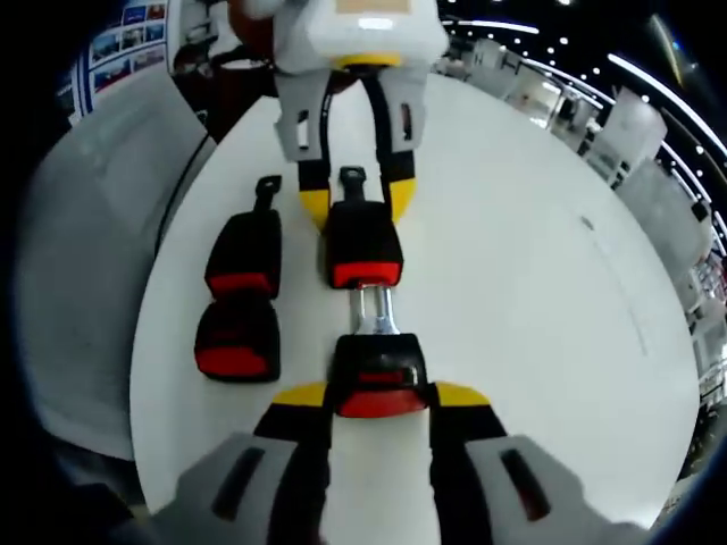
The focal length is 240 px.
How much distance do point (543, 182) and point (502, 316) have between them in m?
0.345

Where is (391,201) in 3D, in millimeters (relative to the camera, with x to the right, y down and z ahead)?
(15, -59, 177)

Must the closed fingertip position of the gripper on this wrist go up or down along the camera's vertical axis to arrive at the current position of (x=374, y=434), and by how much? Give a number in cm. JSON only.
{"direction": "down", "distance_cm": 3.0}

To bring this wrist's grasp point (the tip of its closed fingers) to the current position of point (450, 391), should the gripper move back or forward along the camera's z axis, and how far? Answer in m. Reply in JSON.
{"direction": "back", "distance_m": 0.029}

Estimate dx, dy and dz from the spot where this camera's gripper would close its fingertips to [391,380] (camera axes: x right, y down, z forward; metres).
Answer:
(0.006, -0.010, -0.013)

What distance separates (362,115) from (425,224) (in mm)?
319

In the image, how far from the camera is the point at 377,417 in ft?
0.374

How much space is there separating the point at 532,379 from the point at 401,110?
0.217m

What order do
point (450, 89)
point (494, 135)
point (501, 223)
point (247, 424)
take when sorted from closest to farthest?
point (247, 424), point (501, 223), point (494, 135), point (450, 89)

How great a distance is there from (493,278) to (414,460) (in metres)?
0.159

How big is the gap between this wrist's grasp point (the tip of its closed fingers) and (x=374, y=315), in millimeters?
49

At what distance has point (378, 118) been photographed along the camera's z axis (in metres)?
0.141

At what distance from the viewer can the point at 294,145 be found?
0.131 meters

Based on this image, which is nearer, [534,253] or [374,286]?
[374,286]

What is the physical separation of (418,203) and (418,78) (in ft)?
0.450

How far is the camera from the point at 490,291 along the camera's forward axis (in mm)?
186

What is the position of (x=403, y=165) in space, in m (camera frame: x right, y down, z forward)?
(0.023, -0.081, 0.159)

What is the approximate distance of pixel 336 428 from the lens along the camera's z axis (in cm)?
12.0

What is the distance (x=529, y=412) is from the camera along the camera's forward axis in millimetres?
129

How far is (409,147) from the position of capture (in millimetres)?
149

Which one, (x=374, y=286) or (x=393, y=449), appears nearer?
(x=393, y=449)

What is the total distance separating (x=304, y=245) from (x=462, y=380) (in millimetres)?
157

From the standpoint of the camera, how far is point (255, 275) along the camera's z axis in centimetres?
13.7

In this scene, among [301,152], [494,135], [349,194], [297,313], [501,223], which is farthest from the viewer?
[494,135]

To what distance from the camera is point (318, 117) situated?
12.0 cm

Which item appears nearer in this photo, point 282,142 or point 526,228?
point 282,142

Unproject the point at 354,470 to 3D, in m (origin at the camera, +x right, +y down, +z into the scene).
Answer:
(-0.009, 0.111, 0.106)
